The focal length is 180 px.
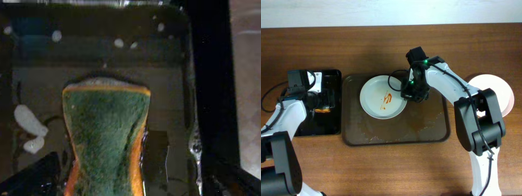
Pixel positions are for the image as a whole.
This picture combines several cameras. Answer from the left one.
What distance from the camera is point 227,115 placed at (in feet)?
0.349

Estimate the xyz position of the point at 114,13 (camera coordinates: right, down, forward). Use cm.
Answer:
(-1.2, -6.3, 13.2)

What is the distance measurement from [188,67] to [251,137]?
0.259 ft

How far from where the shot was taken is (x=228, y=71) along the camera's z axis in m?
0.103

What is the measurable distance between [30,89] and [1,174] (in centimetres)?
6.0

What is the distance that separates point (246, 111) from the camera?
0.144 m

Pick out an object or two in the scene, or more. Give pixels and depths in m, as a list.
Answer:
- black tray (175, 109): 0.133 m

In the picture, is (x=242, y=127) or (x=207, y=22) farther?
(x=242, y=127)

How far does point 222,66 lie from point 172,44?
0.042 m

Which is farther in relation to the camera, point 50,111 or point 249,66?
point 249,66

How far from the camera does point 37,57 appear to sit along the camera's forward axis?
0.413ft

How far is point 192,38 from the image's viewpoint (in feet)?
0.449

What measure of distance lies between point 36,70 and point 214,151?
5.39 inches

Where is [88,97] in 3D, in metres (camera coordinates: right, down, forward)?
(-0.025, 0.000, 0.107)

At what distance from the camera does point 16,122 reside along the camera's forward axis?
12.2cm

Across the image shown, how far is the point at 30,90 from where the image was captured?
124 millimetres

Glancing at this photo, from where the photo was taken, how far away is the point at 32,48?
126mm
